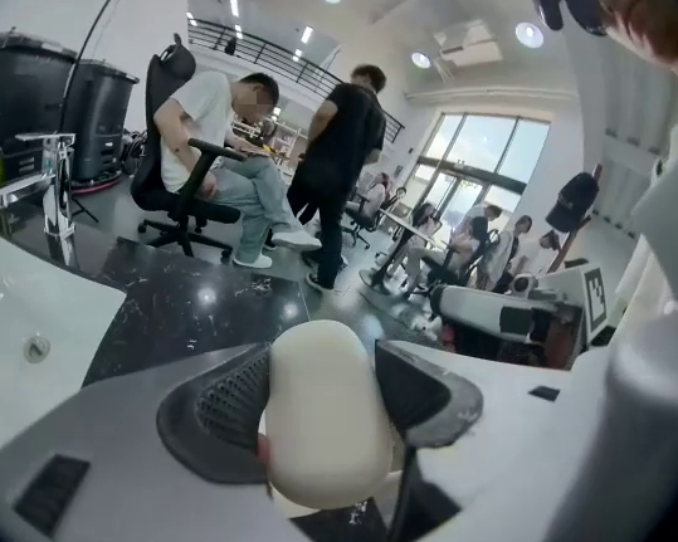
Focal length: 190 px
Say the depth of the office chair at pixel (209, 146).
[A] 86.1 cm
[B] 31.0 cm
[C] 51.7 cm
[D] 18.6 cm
[C] 51.7 cm
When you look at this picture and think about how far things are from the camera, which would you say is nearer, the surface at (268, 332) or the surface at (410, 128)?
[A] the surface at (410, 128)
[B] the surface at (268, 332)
[B] the surface at (268, 332)
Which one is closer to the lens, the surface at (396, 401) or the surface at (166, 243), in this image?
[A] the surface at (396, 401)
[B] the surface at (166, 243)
[A] the surface at (396, 401)
